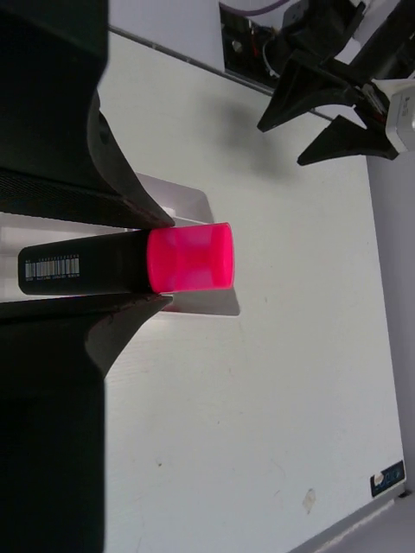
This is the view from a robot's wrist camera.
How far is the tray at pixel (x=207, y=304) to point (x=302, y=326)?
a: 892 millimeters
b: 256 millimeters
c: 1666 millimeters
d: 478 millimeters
b: 256 millimeters
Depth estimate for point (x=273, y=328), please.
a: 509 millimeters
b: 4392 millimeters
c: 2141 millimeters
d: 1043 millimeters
a: 509 millimeters
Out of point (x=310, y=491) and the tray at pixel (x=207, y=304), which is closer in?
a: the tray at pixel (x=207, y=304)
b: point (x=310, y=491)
a: the tray at pixel (x=207, y=304)
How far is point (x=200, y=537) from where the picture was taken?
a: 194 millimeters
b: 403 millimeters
b: 403 millimeters
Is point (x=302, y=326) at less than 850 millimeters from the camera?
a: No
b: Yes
b: Yes
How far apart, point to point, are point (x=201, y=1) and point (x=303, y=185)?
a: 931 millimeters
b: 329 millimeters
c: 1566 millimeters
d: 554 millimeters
b: 329 millimeters
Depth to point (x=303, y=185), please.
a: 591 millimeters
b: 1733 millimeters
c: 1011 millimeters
a: 591 millimeters
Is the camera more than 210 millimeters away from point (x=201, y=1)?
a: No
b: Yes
b: Yes
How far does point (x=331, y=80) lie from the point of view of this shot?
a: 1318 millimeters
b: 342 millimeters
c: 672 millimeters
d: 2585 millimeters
b: 342 millimeters
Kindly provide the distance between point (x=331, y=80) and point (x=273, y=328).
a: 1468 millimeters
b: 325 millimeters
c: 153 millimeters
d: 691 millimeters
b: 325 millimeters
